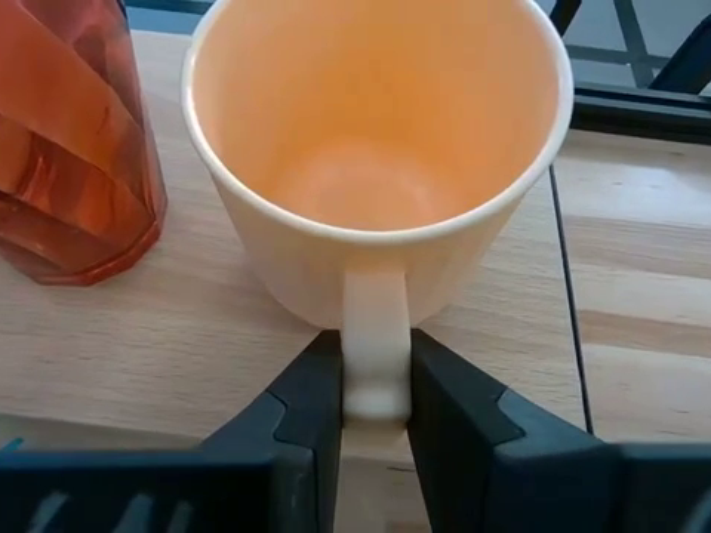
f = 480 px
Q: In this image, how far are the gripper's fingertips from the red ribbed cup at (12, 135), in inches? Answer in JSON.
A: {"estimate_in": 3.9}
